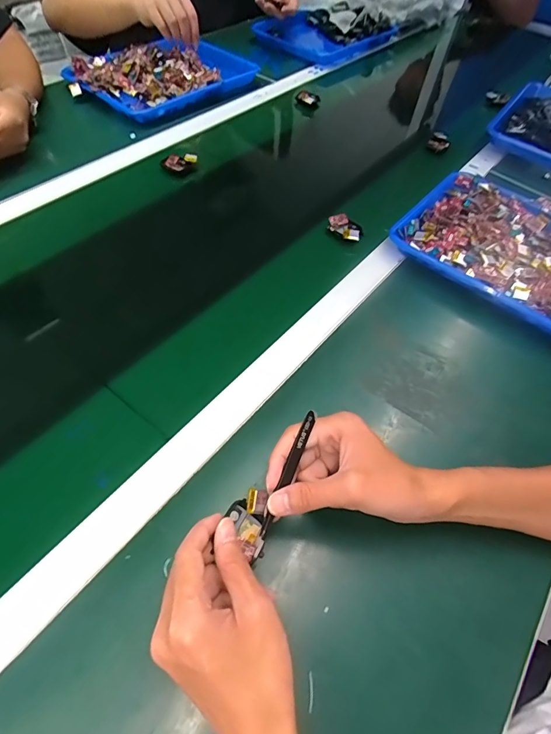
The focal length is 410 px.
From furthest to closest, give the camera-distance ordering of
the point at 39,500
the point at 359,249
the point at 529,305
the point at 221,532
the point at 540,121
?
the point at 540,121
the point at 359,249
the point at 529,305
the point at 39,500
the point at 221,532

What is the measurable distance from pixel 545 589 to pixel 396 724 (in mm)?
162

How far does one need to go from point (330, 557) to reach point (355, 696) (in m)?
0.093

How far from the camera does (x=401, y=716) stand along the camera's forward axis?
0.293 metres

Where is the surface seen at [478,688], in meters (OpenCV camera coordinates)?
(0.149, 0.236, 0.302)

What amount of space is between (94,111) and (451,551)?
34.09 inches

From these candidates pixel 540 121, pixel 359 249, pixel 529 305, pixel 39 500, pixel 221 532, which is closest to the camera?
pixel 221 532

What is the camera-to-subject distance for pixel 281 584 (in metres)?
0.334

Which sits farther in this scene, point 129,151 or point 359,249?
point 129,151

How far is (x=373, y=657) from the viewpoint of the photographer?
31.1cm

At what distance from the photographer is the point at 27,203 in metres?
0.611

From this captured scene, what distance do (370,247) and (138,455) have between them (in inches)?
16.21

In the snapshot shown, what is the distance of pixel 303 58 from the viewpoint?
0.941 metres

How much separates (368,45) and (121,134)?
2.155 feet

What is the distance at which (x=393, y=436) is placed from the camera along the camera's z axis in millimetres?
419

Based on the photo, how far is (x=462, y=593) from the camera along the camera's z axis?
337 millimetres

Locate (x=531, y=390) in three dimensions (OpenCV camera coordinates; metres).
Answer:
(0.289, 0.027, 0.464)

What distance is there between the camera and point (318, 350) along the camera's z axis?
0.467 meters

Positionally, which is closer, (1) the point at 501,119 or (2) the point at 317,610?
(2) the point at 317,610

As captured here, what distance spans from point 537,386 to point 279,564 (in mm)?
352

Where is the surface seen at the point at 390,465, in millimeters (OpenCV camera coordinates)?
(90, 77, 321)

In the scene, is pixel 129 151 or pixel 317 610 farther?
pixel 129 151

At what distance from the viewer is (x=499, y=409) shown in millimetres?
449
